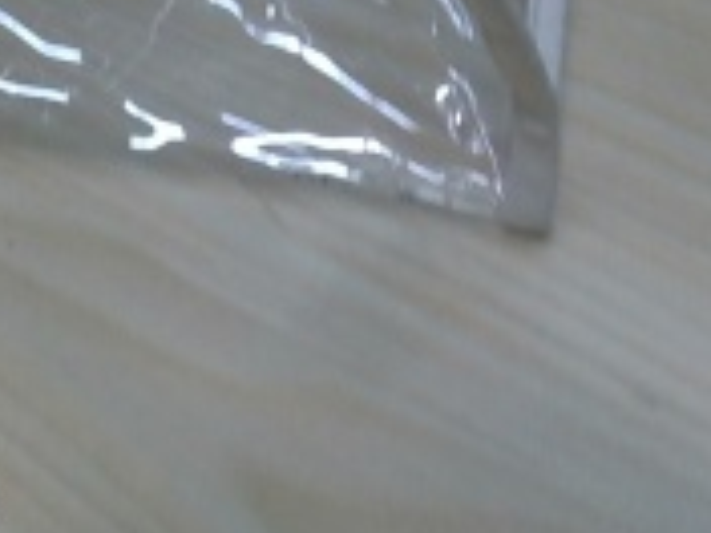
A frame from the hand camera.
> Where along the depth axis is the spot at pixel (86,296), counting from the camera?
183 mm.
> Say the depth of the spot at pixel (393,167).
202 mm.
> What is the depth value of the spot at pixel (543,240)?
191 mm.
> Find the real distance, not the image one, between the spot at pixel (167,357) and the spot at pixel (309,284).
33 mm.
